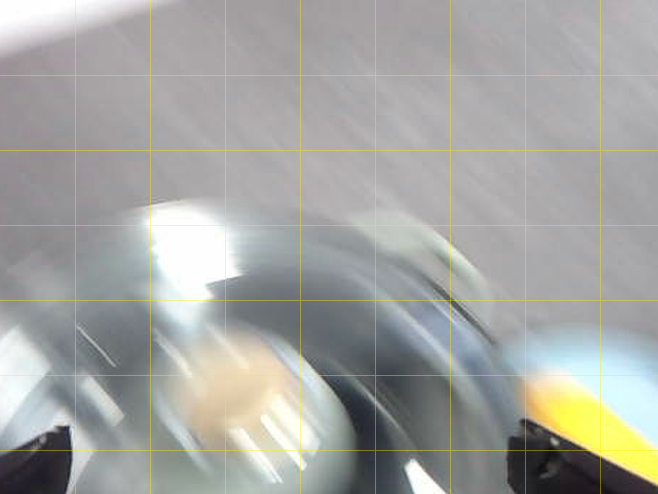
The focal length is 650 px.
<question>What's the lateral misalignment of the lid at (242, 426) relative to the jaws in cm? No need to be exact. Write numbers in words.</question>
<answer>Two centimetres left.</answer>
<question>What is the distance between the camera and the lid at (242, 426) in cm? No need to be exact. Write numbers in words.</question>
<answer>Twenty-four centimetres.</answer>
